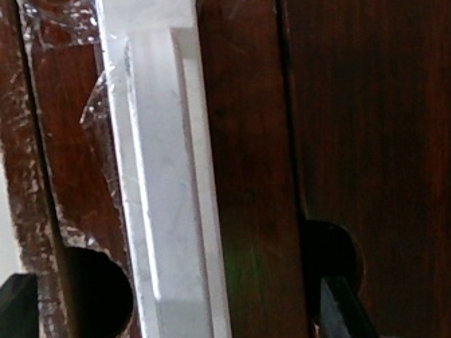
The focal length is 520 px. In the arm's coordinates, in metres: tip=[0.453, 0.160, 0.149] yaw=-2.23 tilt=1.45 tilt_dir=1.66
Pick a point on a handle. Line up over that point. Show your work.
Handle: pixel (160, 166)
Spot straight below the gripper: (218, 253)
Offset right in the picture ≈ -0.010 m
Offset up in the picture ≈ 0.043 m
Picture right, in the arm's axes = (cos(yaw), sin(yaw)) = (cos(-2.23), sin(-2.23)) = (-0.612, -0.790)
Picture up, in the arm's axes = (-sin(yaw), cos(yaw)) = (0.790, -0.612)
Move = offset right × picture right + offset up × picture up = -0.010 × (-0.612, -0.790) + 0.043 × (0.790, -0.612) = (0.040, -0.018) m
Target = tip + move = (0.453, 0.160) + (0.040, -0.018) = (0.493, 0.142) m
Distance to move = √(0.040² + (-0.018)²) = 0.044 m
Lined up already (within 0.02 m)? 0.044 ≥ 0.02, so no
